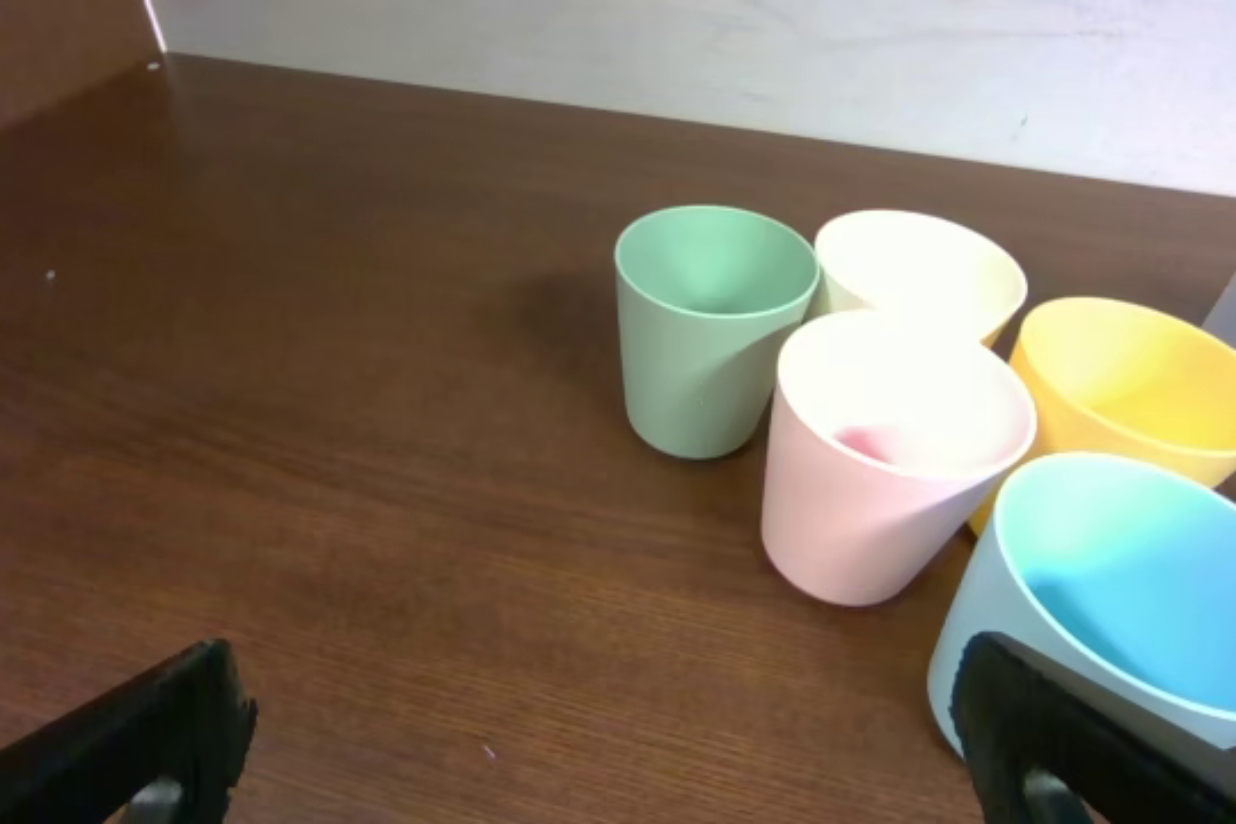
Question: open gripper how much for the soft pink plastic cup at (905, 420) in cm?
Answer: 9.6 cm

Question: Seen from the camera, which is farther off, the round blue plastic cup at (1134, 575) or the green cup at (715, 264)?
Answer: the green cup

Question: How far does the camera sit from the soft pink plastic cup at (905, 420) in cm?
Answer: 26.9 cm

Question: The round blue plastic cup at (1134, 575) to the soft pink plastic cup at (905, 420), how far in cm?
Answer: 8.4 cm

